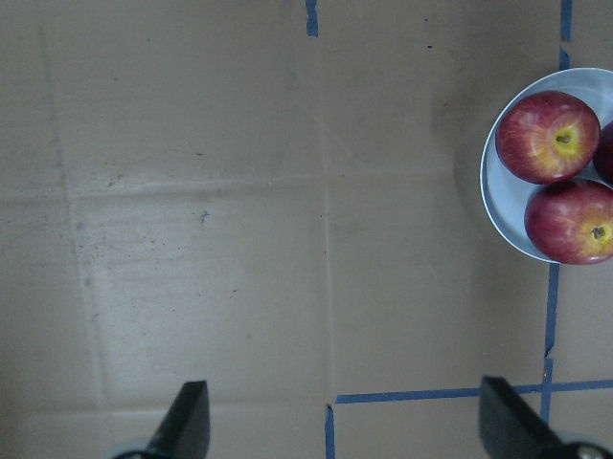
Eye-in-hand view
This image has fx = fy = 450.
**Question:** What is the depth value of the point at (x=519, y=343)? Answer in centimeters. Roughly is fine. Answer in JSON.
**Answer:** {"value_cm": 47}

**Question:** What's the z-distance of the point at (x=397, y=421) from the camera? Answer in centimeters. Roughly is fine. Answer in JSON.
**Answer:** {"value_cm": 49}

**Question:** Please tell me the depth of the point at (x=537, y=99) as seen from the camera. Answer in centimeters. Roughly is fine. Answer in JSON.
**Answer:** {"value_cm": 37}

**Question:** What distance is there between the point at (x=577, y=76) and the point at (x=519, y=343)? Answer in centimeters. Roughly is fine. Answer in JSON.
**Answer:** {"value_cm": 27}

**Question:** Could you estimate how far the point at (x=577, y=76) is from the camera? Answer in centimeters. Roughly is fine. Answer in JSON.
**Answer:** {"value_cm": 40}

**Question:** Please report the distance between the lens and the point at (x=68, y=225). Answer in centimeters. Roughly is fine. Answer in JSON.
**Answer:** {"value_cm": 44}

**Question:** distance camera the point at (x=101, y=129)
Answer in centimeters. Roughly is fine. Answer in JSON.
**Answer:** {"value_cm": 42}

